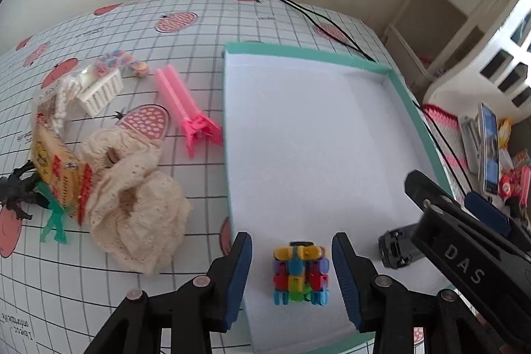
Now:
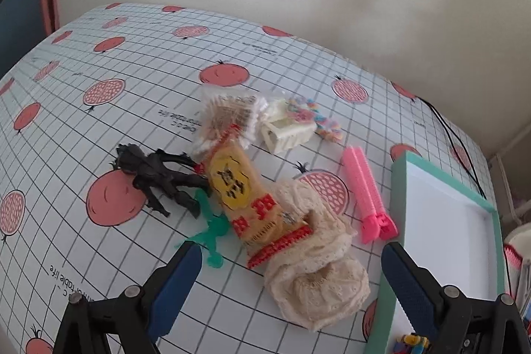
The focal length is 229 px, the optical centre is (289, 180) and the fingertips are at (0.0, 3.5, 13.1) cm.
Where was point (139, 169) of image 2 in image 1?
[7, 194]
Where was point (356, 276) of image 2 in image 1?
[159, 195]
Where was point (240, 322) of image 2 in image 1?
[102, 287]
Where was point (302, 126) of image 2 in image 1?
[103, 79]
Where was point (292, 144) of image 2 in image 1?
[106, 99]
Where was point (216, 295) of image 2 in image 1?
[78, 269]
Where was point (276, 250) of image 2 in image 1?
[84, 202]
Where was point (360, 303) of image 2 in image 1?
[176, 224]
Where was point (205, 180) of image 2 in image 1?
[39, 172]
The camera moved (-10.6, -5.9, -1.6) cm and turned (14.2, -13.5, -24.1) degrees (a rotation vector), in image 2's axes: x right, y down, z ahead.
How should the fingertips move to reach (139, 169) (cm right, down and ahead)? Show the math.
Match in image 1: (7, 194)
Lens distortion: too large to triangulate
Depth ≈ 16.7 cm
Right of the camera ≈ -13.0 cm
Down from the camera ≈ -0.9 cm
From the fingertips = (right, down, depth) - fingertips = (-13.0, -0.9, 16.7) - (0.0, 3.5, 13.1) = (-13.0, -4.4, 3.6) cm
Between the fingers? no
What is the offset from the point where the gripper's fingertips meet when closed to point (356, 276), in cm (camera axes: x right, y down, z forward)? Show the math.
Match in image 1: (159, 195)
Lens distortion: too large to triangulate
Depth ≈ 15.9 cm
Right of the camera ≈ 5.0 cm
Down from the camera ≈ 7.3 cm
From the fingertips = (right, down, depth) - fingertips = (5.0, 7.3, 15.9) - (0.0, 3.5, 13.1) = (5.0, 3.8, 2.8) cm
Between the fingers? no
